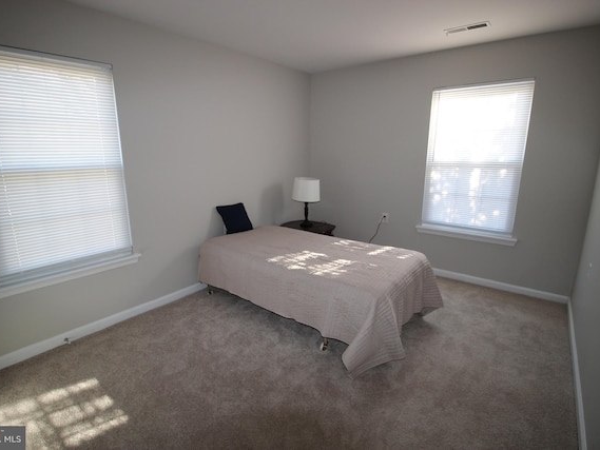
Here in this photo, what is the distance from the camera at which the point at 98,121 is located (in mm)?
2443

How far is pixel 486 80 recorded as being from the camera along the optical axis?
3238 mm

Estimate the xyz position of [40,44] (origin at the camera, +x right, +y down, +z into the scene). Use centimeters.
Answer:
(-180, -125, 209)

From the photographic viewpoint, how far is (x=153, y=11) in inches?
92.8

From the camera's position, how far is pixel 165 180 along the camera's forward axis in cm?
293

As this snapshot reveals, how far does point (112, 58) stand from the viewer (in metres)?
2.45

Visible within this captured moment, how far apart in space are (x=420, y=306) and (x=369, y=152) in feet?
7.21

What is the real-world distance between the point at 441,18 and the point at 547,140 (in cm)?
158

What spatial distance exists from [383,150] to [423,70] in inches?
38.4

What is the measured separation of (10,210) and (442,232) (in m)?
4.09

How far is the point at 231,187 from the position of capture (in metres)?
3.60

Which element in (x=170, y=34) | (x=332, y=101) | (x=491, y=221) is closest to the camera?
(x=170, y=34)

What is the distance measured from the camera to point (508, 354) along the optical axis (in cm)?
240

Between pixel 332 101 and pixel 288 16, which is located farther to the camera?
pixel 332 101

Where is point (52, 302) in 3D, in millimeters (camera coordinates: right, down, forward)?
(-1920, 604, 2339)

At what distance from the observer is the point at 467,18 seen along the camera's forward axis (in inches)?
100

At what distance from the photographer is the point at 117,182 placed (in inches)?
103

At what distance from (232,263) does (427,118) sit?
276 cm

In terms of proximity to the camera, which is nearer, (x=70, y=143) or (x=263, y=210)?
(x=70, y=143)

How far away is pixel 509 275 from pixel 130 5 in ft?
14.2

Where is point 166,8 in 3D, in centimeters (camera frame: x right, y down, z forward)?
(-102, -164, 232)

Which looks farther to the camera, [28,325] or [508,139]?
[508,139]

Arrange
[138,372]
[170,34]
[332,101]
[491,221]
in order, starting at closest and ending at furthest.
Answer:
[138,372]
[170,34]
[491,221]
[332,101]
